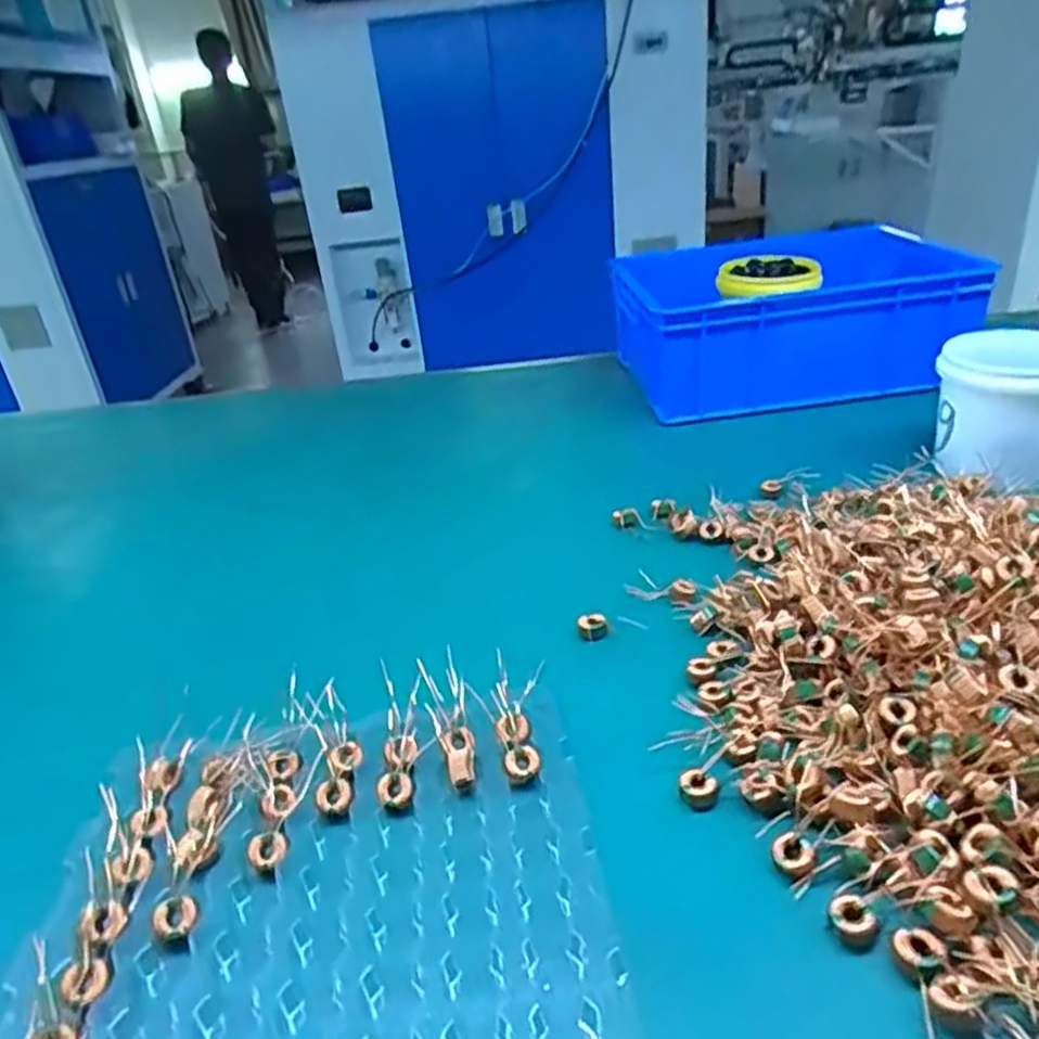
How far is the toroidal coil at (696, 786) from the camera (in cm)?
44.1
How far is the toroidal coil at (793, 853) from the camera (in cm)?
39.4
